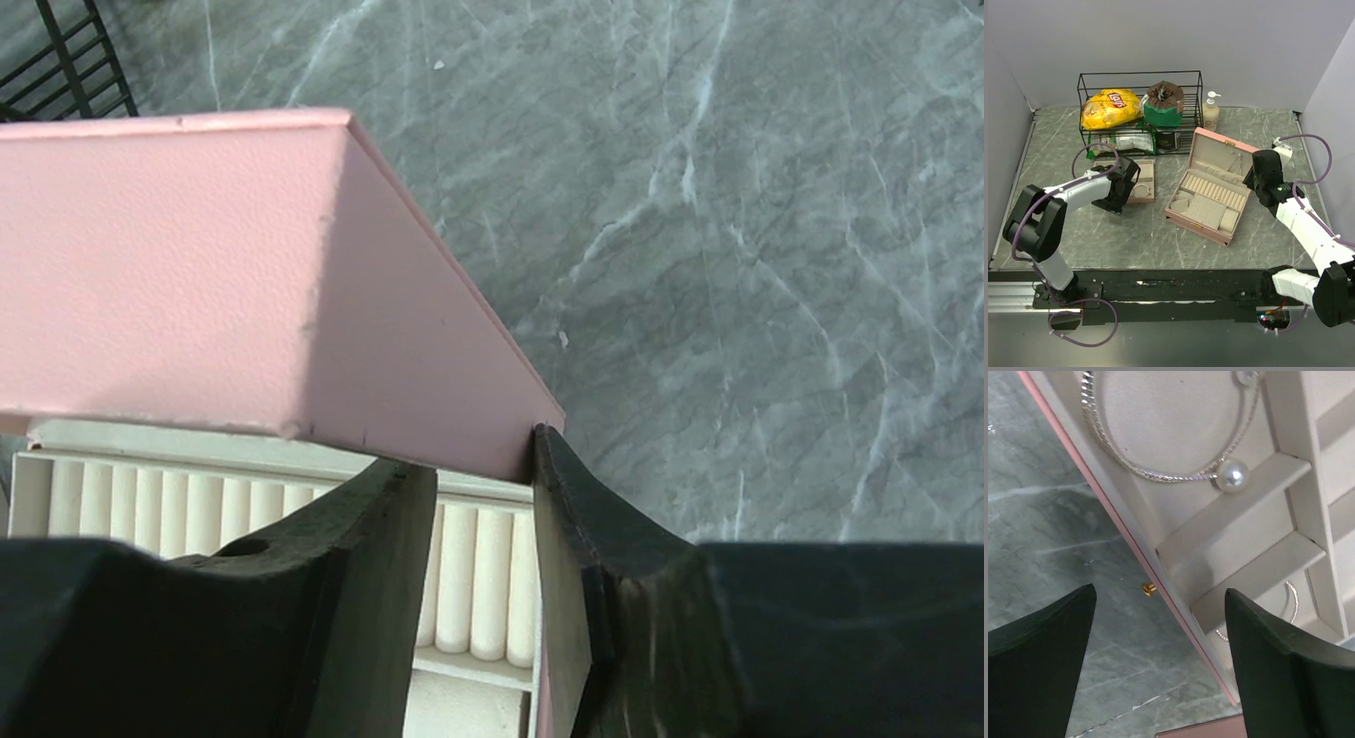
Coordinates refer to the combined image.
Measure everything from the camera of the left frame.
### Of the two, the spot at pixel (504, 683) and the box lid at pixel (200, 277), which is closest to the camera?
Going with the box lid at pixel (200, 277).

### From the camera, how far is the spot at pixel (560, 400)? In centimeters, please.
Roughly 28.6 centimeters.

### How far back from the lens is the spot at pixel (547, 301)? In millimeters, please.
Around 289 millimeters.

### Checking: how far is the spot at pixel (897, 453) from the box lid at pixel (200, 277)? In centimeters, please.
Best guess: 28.3 centimeters.

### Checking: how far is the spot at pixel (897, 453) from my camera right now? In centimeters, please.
25.6 centimeters, roughly.

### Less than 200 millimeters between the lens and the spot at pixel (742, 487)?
no

